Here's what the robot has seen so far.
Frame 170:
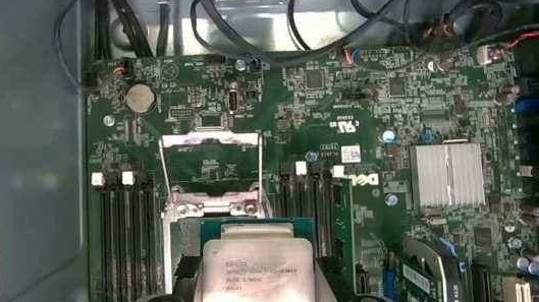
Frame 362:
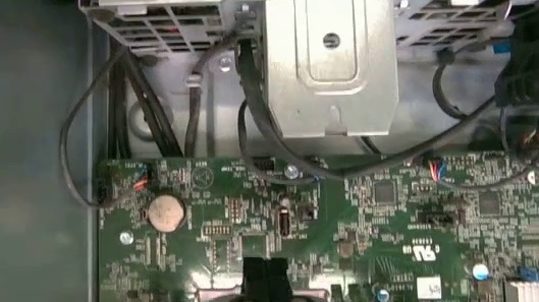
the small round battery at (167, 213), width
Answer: 2.1 cm.
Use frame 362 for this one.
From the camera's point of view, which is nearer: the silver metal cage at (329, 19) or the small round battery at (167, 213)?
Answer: The silver metal cage.
